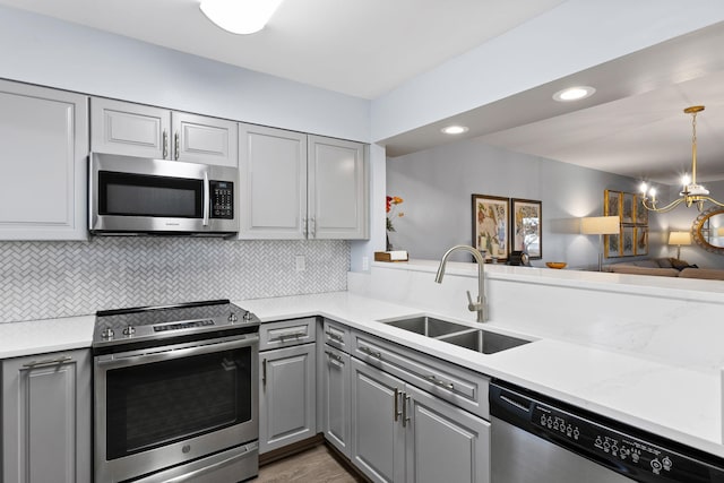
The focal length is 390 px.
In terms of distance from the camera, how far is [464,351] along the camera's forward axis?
59.9 inches

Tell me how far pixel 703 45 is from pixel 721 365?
1.13 meters

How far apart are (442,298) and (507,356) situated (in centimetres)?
86

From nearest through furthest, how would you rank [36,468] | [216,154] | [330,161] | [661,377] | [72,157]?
1. [661,377]
2. [36,468]
3. [72,157]
4. [216,154]
5. [330,161]

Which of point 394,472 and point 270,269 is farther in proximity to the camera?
point 270,269

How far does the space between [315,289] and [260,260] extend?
49 centimetres

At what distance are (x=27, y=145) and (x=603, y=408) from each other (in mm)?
2550

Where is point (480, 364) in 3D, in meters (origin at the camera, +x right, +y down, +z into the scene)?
(0.42, 0.44, 1.38)

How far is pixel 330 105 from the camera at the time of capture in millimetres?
2764

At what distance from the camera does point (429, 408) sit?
62.8 inches

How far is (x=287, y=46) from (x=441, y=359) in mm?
1808

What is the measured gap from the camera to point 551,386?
3.88 feet

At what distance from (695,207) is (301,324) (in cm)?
887

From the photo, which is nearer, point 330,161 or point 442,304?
point 442,304

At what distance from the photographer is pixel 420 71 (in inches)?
94.9

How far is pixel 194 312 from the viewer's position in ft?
7.57

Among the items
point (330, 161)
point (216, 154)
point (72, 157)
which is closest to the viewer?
point (72, 157)

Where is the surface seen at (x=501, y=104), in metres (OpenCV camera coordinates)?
(0.73, -0.71, 2.01)

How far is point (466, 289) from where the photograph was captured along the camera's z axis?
2176 mm

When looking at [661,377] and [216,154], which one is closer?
[661,377]

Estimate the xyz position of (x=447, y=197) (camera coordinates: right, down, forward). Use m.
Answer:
(0.87, -0.45, 3.94)

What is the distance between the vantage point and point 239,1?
5.39 feet

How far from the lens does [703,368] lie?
1315 millimetres
